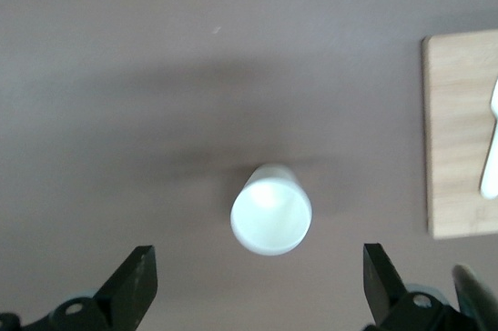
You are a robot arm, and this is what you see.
In the gripper frame, how far must I translate up or down so I'm aligned with the wooden board at pixel [490, 130]? No need to be exact.
In the end effector frame, the vertical misalignment between the approach axis and the wooden board at pixel [490, 130] is 22 mm up.
Where's the wooden board at pixel [490, 130] relative to the claw, left or right?
Relative to my fingers, the wooden board at pixel [490, 130] is on my right.
Would moving the gripper 100 mm in its pointing direction leave it still before the wooden board at pixel [490, 130]? (yes/no)
yes
